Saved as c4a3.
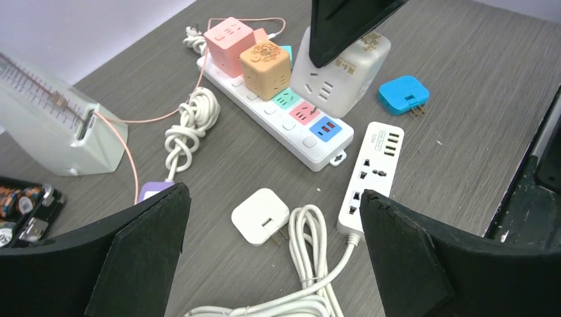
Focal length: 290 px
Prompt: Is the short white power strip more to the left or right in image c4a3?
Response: Right.

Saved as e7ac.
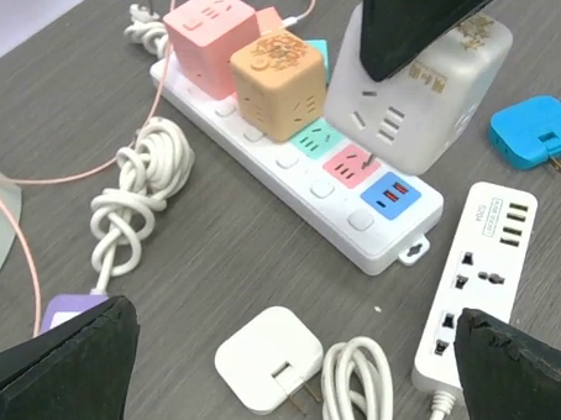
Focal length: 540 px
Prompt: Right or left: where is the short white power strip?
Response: Right.

